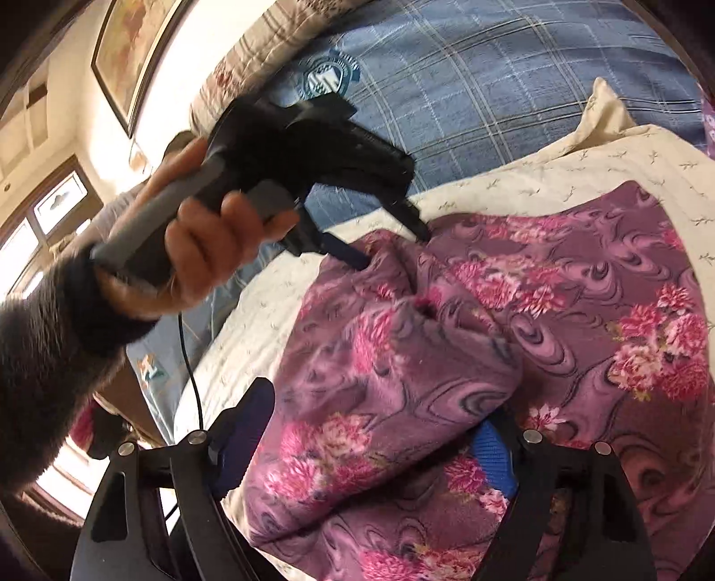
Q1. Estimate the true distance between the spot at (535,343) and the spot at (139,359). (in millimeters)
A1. 653

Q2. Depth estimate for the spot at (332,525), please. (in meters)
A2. 0.100

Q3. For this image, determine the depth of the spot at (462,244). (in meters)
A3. 0.179

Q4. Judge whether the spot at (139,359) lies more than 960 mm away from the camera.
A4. no

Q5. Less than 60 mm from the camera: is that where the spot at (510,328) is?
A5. no

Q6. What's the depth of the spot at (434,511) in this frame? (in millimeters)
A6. 87

